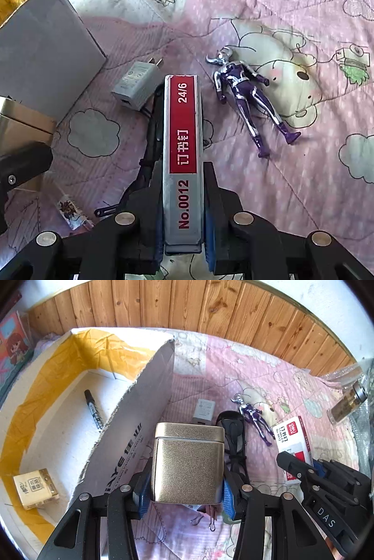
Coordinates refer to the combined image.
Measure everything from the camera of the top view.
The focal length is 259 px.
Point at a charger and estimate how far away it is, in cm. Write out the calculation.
Pixel: (136, 82)
Endpoints: (123, 103), (155, 63)
Size in the image = √((155 − 123)² + (103 − 63)²) = 51 px
True size ≈ 4.4 cm
Distance from the camera = focal length × true size ÷ size in the image = 259 × 4.4 ÷ 51 = 22.3 cm
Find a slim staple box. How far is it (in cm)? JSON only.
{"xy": [182, 149], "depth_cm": 9.5}
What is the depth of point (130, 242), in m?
0.069
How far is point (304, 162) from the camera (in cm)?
16.1
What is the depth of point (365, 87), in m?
0.171
